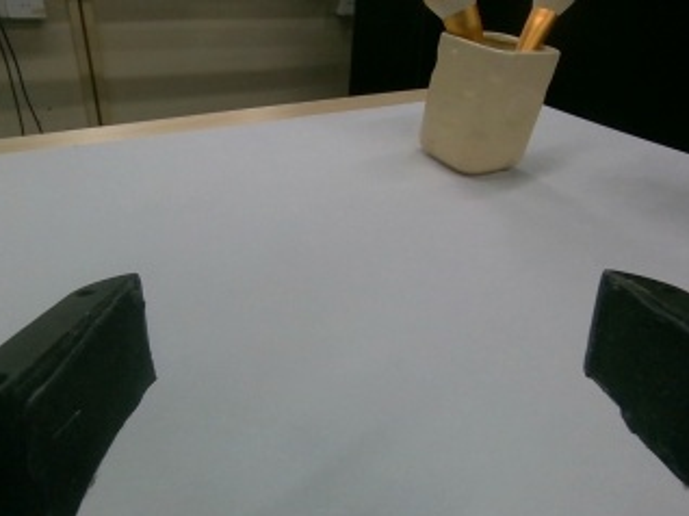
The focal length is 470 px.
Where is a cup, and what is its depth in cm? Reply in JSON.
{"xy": [490, 79], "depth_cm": 37.8}
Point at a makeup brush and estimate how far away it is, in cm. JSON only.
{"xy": [529, 40], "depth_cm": 39.5}
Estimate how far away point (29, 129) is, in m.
1.309
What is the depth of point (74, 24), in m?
1.253
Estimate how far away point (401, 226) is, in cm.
34.1
